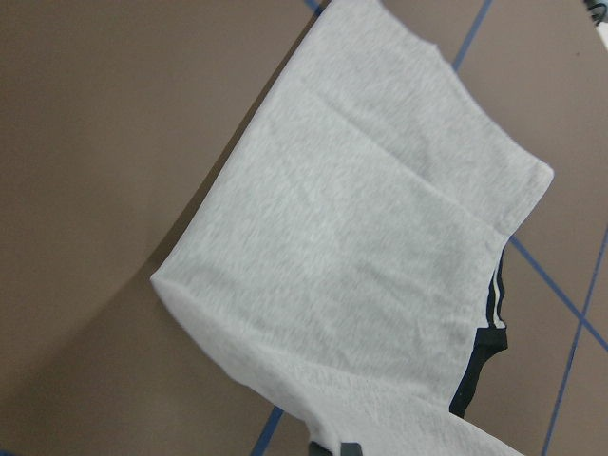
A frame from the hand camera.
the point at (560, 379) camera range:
60.5 centimeters
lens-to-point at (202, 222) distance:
33.2 centimeters
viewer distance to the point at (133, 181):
31.7 centimeters
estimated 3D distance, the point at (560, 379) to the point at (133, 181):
60.5 centimeters
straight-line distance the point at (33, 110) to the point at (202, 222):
13.2 centimeters
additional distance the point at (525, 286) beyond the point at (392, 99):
12.5 centimeters
